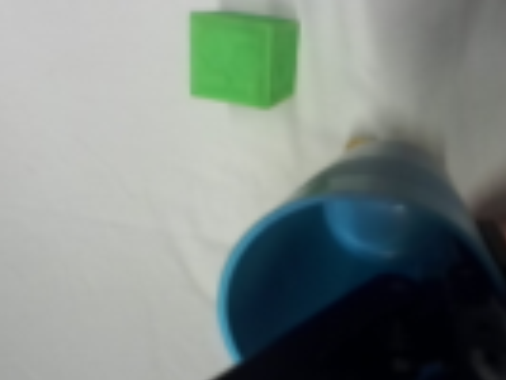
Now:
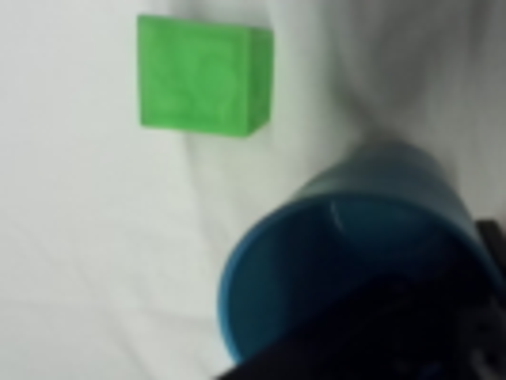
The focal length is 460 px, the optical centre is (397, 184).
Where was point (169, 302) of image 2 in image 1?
[213, 233]
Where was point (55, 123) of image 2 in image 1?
[131, 86]
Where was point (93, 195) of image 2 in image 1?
[158, 145]
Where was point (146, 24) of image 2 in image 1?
[196, 19]
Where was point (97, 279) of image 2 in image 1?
[160, 210]
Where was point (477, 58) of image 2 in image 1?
[466, 51]
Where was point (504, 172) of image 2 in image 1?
[485, 150]
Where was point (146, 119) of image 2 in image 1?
[194, 91]
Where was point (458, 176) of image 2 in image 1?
[446, 150]
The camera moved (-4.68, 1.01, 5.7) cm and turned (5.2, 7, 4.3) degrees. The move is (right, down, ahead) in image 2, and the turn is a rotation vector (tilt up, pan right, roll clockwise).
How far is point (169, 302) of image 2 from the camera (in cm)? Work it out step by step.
Same point in image 1: (213, 233)
Lens distortion: small
With the camera's turn undone = (213, 233) rotated by (-5.2, -7, -4.3) degrees = (147, 297)
Parallax in x = 147 - 169 = -22 px
Pixels from centre = 147 - 397 = -250 px
Depth = (focal length * move right - pixels from centre * move ahead) / parallax = (460 * (-4.68) - (-250) * 5.7) / (-22) = (-2152.8 - (-1425)) / (-22) = -727.8 / (-22) = 33.1 cm
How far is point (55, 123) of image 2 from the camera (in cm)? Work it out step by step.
Same point in image 1: (131, 86)
Lens distortion: small
With the camera's turn undone = (131, 86) rotated by (-5.2, -7, -4.3) degrees = (49, 146)
Parallax in y = 146 - 123 = 23 px
Pixels from centre = 146 - 184 = -38 px
Depth = (focal length * move down - pixels from centre * move ahead) / parallax = (460 * 1.01 - (-38) * 5.7) / 23 = (464.6 - (-216.6)) / 23 = 681.2 / 23 = 29.6 cm
